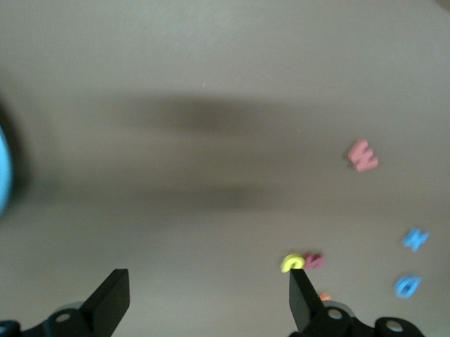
wrist cam up-down from the gripper axis to the blue plate @ (x=5, y=154) (centimetres; positive means up) ... +7.0
the blue plate @ (x=5, y=154) L/R of the gripper ... left
the blue plate @ (x=5, y=154) along-axis offset from the jaw tips (centimetres) ... 7.6
